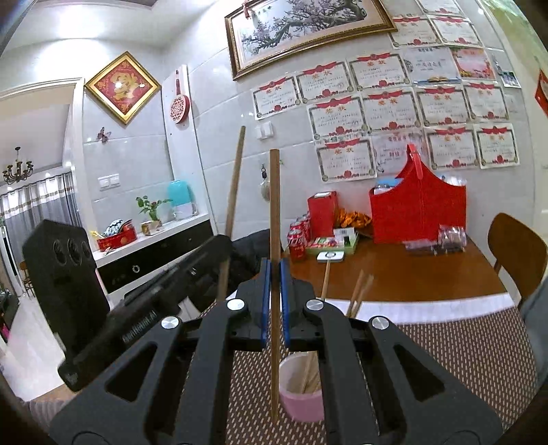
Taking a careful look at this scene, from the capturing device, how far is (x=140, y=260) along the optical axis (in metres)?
0.993

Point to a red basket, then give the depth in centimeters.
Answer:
[417, 208], 65.2 centimeters

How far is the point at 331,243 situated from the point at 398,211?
0.987ft

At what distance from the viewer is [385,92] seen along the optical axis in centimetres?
75.2

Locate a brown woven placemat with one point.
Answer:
(462,348)

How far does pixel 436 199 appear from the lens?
604 mm

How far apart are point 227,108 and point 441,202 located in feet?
4.065

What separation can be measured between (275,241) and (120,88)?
178.2 cm

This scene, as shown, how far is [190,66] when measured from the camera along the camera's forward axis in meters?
1.240

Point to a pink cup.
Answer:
(301, 401)

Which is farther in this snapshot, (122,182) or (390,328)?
(122,182)

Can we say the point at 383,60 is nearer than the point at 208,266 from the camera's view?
No

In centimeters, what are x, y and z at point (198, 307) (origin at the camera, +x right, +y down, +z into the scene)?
(-28.3, 35.5, 68.9)

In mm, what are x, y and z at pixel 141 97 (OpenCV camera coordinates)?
(-1061, -904, 1259)

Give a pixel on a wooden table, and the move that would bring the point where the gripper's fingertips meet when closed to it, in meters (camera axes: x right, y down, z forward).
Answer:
[411,274], offset (0.403, 0.150, 0.384)

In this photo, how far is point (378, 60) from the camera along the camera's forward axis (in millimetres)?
709

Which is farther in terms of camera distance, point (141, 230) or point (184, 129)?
point (184, 129)

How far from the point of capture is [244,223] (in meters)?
1.354

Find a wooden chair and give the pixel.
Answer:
[517,253]

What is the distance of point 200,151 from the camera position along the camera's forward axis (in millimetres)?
1394

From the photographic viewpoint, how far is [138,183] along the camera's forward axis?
4.256 feet

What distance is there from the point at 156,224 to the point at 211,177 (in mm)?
494
